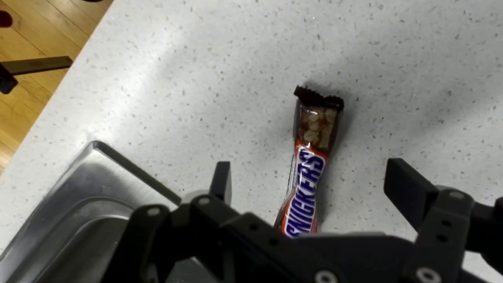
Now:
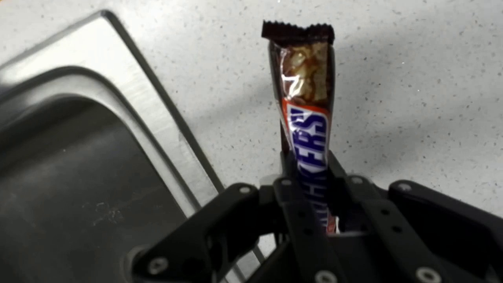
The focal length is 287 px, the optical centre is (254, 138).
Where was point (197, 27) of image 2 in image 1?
[179, 127]
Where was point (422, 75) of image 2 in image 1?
[427, 94]
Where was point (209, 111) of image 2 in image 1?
hidden
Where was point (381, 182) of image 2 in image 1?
hidden
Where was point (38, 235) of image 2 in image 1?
out of view
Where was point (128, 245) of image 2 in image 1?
out of view
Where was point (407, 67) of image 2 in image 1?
[407, 92]
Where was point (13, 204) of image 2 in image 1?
out of view
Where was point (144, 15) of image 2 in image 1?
[128, 134]
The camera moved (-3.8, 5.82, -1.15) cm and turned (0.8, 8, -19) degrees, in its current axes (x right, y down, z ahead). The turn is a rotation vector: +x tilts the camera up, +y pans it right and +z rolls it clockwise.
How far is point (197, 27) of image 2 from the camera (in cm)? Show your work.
In image 1: (179, 127)
Lens distortion: small
Without the rotation = (179, 127) rotated by (-0.8, -8, 19) degrees = (143, 99)
Parallax in y = 99 − 27 = 72 px
Pixels from centre = 99 − 138 = -39 px
Depth = (focal length × move down − pixels from centre × move ahead) ÷ parallax = (287 × 5.82 − (-39) × (-1.15)) ÷ 72 = (1670.34 − 44.85) ÷ 72 = 1625.49 ÷ 72 = 22.6 cm
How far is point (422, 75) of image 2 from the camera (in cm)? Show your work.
In image 1: (427, 94)
Lens distortion: small
Without the rotation = (427, 94) rotated by (-0.8, -8, 19) degrees = (381, 149)
Parallax in y = 149 − 75 = 74 px
Pixels from centre = 149 − 138 = 11 px
Depth = (focal length × move down − pixels from centre × move ahead) ÷ parallax = (287 × 5.82 − 11 × (-1.15)) ÷ 74 = (1670.34 − (-12.65)) ÷ 74 = 1682.99 ÷ 74 = 22.7 cm
